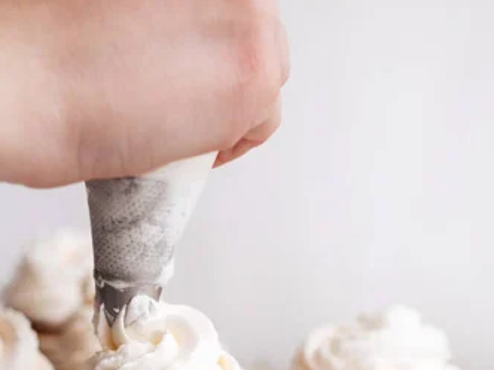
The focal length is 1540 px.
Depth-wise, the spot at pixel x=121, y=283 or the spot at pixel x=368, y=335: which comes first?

the spot at pixel x=121, y=283

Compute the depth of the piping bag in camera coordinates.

42.6 cm

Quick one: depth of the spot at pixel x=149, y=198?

41.9 cm

